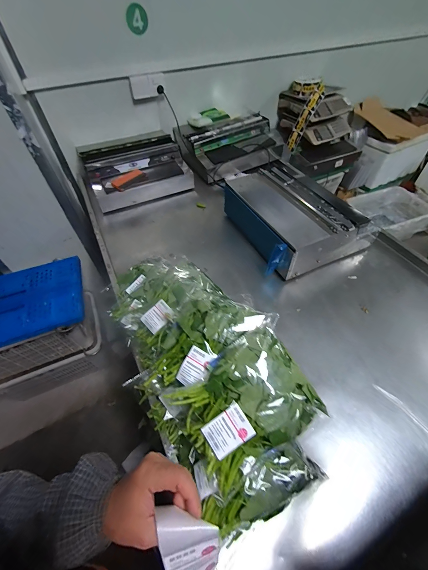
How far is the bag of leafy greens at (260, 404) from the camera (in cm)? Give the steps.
Edges: (192, 446), (298, 366)
Actual size ≈ 26.2 cm
Apparent size = √((298 − 192)² + (446 − 366)²) = 133 px
Focal length ≈ 250 px
Distance from the camera = focal length × actual size / apparent size = 250 × 26.2 / 133 = 49.2 cm
